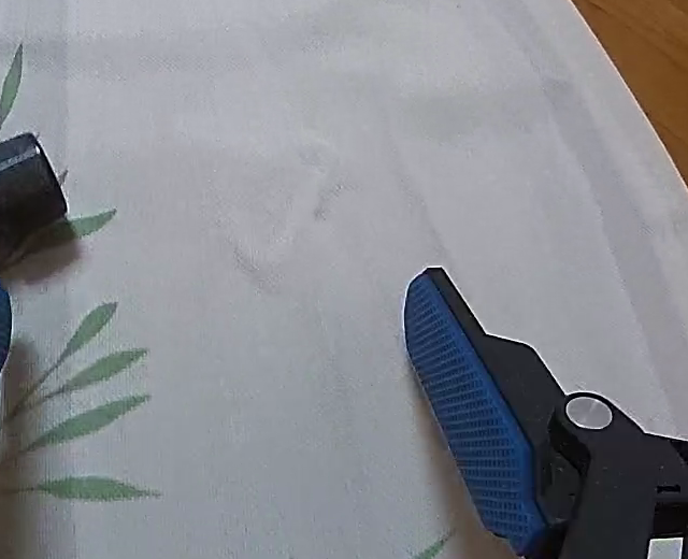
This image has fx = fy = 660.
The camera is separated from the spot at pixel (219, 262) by 13.4 cm.
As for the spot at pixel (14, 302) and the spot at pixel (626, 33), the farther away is the spot at pixel (626, 33).
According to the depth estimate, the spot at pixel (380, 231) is 14.3 cm from the camera.
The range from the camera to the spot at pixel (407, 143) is 15.4 cm.
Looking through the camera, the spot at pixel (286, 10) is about 16.8 cm away.
